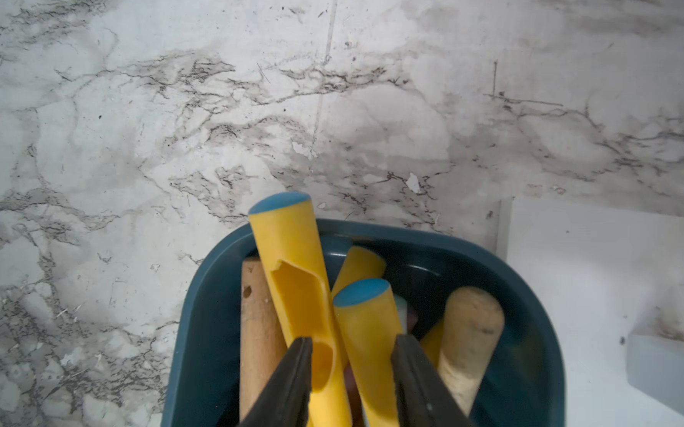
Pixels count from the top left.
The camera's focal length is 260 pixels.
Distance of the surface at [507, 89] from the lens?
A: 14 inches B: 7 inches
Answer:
B
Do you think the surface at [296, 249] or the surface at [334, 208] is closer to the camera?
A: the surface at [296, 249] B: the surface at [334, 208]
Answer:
A
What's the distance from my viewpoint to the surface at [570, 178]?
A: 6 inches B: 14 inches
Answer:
A
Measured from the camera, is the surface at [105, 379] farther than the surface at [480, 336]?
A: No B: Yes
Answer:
B
